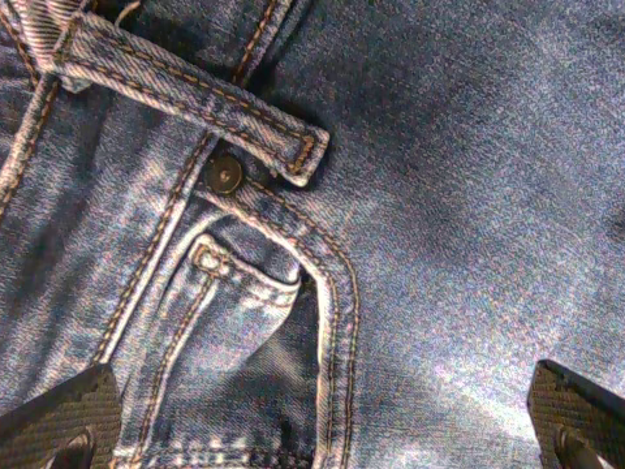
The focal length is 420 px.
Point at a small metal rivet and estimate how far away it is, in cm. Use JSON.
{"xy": [224, 175], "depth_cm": 12.0}
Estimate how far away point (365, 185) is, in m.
0.122
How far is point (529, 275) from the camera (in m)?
0.129
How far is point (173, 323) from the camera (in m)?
0.131
